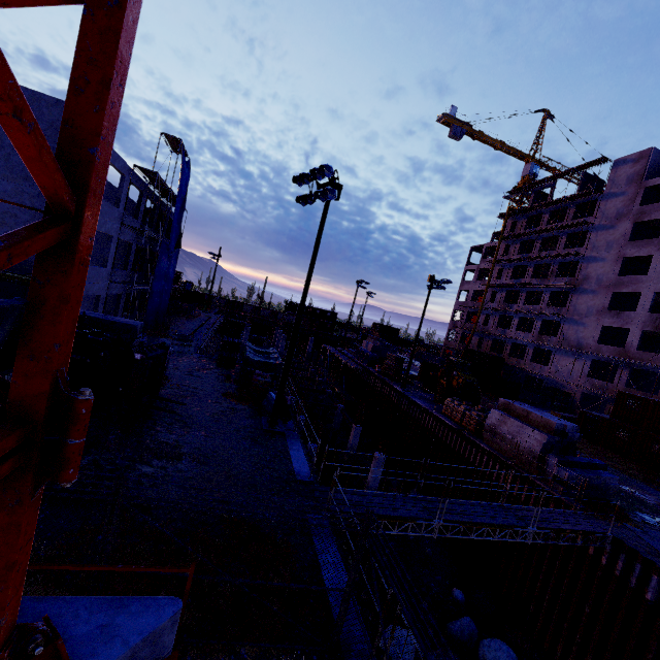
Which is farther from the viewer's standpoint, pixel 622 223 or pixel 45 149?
pixel 622 223

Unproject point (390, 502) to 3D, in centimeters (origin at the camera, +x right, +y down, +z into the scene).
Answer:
(205, 586, 1120)

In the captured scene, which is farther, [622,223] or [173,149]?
[622,223]

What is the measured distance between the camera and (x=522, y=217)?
51094mm

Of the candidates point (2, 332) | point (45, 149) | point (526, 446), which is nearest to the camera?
point (45, 149)

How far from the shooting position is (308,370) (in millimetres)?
47281

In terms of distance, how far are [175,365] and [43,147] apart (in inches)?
848

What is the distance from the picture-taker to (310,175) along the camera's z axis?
1359 centimetres

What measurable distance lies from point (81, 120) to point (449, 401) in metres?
27.2

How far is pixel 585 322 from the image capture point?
1576 inches

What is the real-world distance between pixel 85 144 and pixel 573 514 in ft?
62.4

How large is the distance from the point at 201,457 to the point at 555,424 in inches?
691

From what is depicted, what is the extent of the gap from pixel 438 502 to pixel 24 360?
13.2 metres

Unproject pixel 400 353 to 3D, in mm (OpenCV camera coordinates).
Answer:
(16001, 5256, 74750)

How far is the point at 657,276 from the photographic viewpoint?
34.0 metres

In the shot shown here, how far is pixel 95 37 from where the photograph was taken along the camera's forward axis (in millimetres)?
1673

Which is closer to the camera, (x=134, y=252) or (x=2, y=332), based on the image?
(x=2, y=332)

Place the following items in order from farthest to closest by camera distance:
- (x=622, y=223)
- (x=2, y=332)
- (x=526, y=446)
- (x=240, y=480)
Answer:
(x=622, y=223), (x=526, y=446), (x=240, y=480), (x=2, y=332)

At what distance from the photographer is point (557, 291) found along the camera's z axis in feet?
152

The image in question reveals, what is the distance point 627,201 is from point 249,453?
49.9 m

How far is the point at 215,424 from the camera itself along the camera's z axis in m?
13.9

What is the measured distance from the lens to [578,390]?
39062 mm

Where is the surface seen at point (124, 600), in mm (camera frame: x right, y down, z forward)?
(-2222, 2924, 3564)
